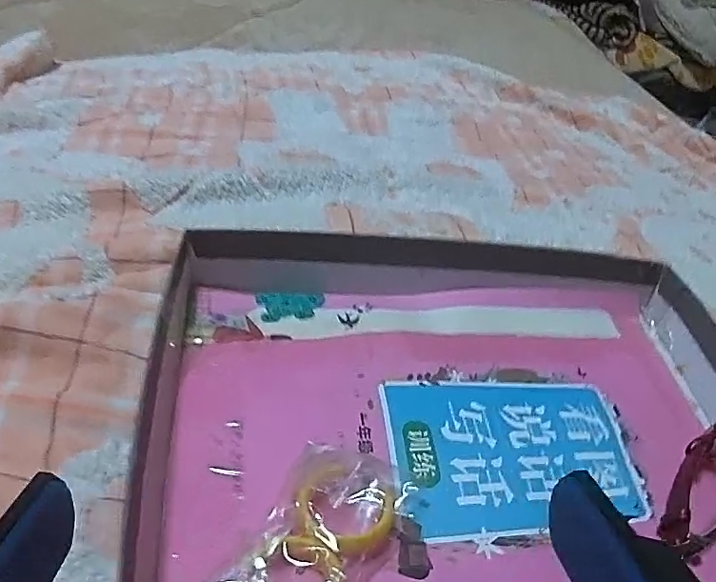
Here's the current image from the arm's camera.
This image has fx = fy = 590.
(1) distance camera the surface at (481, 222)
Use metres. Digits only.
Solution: 0.417
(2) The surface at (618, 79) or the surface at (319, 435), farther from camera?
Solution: surface at (618, 79)
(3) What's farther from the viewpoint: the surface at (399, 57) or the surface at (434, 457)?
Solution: surface at (399, 57)
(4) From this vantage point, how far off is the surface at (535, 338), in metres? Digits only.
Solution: 0.324
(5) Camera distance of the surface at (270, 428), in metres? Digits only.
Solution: 0.247
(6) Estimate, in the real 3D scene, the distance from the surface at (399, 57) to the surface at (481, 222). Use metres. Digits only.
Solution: 0.378
